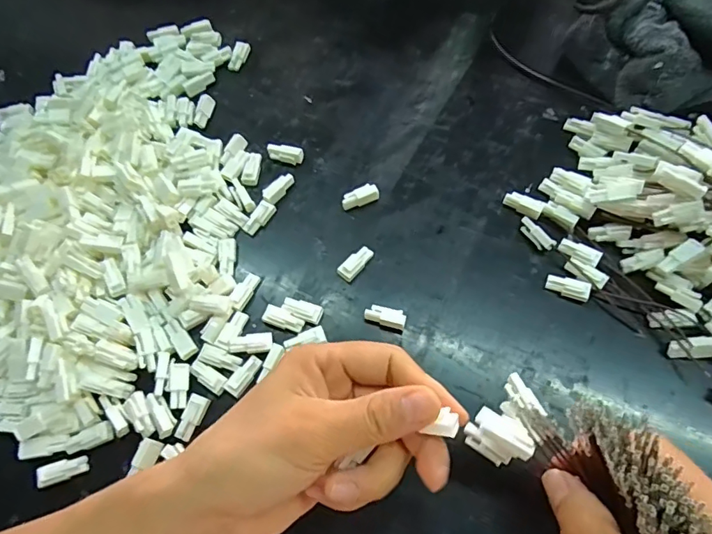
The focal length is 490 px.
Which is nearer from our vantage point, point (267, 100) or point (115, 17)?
point (267, 100)

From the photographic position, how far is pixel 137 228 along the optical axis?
321mm

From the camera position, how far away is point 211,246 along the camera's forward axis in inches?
12.72

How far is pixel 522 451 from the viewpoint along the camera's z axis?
0.220 m

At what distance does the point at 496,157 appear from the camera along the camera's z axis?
350mm

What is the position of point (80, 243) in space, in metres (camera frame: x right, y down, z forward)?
(-0.175, -0.015, 0.311)

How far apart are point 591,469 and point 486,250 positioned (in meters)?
0.147

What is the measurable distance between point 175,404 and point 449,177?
229mm

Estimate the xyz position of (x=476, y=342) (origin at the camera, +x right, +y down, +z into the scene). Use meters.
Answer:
(0.072, 0.045, 0.294)

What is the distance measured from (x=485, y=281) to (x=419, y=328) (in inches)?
2.09

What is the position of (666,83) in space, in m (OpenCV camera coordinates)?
(0.208, -0.123, 0.328)

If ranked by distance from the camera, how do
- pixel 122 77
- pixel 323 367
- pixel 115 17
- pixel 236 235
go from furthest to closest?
pixel 115 17
pixel 122 77
pixel 236 235
pixel 323 367

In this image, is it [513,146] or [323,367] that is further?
[513,146]

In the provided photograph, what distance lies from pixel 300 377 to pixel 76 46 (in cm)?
41.7

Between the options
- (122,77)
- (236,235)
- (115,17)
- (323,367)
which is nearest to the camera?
(323,367)

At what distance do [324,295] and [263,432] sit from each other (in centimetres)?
12.5

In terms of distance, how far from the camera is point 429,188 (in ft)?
1.119

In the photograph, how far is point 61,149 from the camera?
1.123 feet

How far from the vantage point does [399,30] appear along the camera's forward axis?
409 millimetres

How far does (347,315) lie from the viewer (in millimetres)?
305

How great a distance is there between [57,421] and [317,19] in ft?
1.173

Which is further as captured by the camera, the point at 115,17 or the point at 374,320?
the point at 115,17

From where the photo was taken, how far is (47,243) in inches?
12.24
